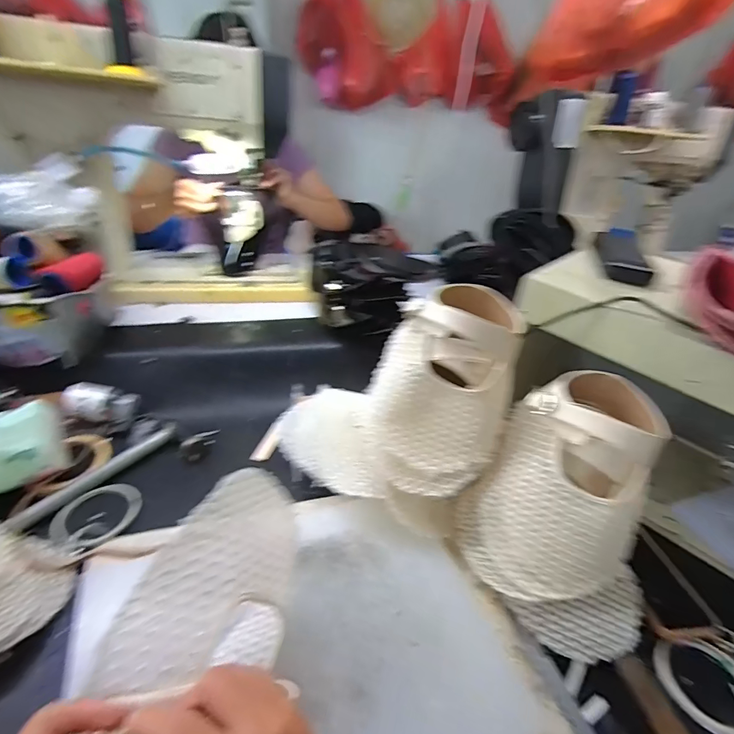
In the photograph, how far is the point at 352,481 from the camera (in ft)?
1.654

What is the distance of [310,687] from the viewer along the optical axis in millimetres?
353

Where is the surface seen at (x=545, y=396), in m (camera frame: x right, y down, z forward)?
(0.197, 0.032, 0.467)

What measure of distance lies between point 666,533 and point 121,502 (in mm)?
714

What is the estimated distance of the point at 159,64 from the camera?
71.3 centimetres

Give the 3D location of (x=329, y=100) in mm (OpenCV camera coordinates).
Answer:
(-186, -1320, 2040)

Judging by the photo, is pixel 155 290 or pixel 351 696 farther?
pixel 155 290

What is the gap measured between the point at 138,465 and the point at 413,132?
2.321m

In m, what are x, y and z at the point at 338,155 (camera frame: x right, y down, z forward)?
(-0.159, -1.168, 2.286)

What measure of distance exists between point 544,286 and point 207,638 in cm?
52.3

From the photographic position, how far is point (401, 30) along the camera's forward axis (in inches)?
77.60

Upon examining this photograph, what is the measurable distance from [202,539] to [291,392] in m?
0.450

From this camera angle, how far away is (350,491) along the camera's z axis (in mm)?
501

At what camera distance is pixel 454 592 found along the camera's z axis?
17.02 inches

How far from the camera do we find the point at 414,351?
0.490 m

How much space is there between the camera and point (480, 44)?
1.999 meters

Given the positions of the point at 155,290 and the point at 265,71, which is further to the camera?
the point at 155,290

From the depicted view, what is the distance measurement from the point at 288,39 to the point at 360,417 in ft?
6.192

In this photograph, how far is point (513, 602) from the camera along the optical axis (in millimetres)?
457

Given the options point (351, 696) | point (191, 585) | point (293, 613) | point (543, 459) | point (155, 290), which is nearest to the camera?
point (191, 585)

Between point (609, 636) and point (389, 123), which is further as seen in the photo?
point (389, 123)

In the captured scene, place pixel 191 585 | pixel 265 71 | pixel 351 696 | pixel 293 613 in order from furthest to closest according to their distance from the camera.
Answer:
1. pixel 265 71
2. pixel 293 613
3. pixel 351 696
4. pixel 191 585

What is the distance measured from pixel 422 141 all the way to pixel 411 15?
22.57 inches
